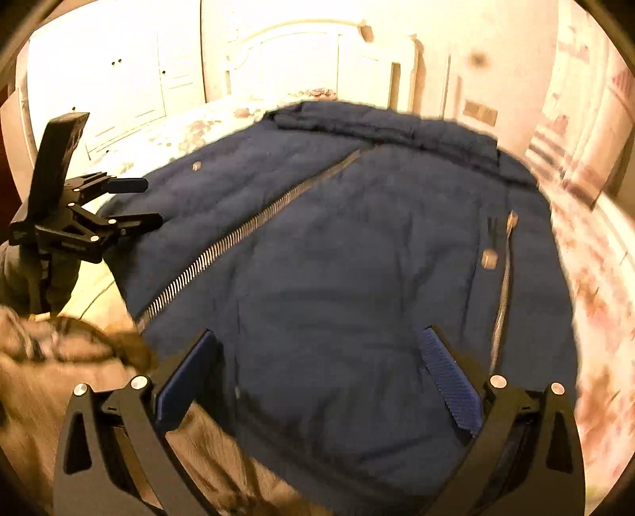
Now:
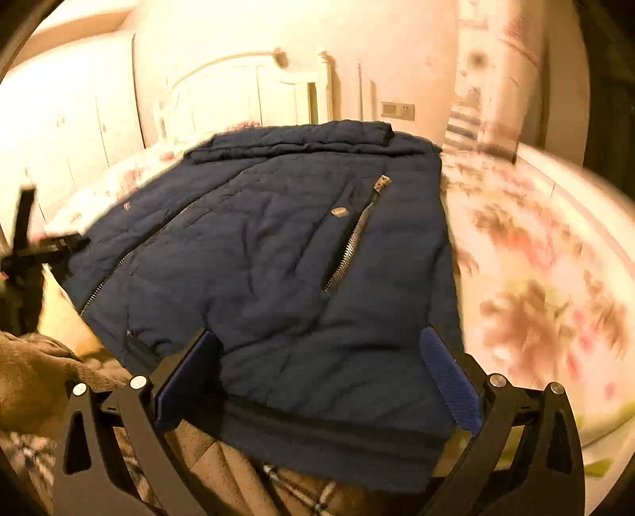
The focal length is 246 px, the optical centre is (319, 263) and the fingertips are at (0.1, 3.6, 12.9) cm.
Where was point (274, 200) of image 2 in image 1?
[415, 221]
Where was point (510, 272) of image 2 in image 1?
[593, 351]
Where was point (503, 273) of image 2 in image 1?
[589, 351]
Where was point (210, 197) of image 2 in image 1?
[332, 190]
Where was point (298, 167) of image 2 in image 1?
[423, 173]
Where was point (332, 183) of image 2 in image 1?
[466, 206]
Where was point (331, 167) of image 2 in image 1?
[456, 182]
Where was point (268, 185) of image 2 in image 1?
[400, 192]
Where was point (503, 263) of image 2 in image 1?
[590, 340]
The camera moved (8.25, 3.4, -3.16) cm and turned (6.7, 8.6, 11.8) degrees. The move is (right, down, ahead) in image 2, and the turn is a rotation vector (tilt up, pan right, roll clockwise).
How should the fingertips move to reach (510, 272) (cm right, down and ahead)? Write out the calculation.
Same point in image 1: (593, 351)
Lens distortion: too large to triangulate
Estimated depth ≈ 15.4 cm
Right of the camera ≈ 15.5 cm
Down from the camera ≈ 0.7 cm
From the fingertips = (right, down, depth) - fingertips = (15.5, 0.7, 15.4) - (0.1, 3.6, 12.9) = (15.4, -2.9, 2.5) cm
Between the fingers? no
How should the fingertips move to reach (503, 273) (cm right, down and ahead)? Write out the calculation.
Same point in image 1: (589, 351)
Lens distortion: too large to triangulate
Estimated depth ≈ 15.4 cm
Right of the camera ≈ 14.5 cm
Down from the camera ≈ 0.8 cm
From the fingertips = (right, down, depth) - fingertips = (14.5, 0.8, 15.4) - (0.1, 3.6, 12.9) = (14.4, -2.8, 2.5) cm
Between the fingers? no
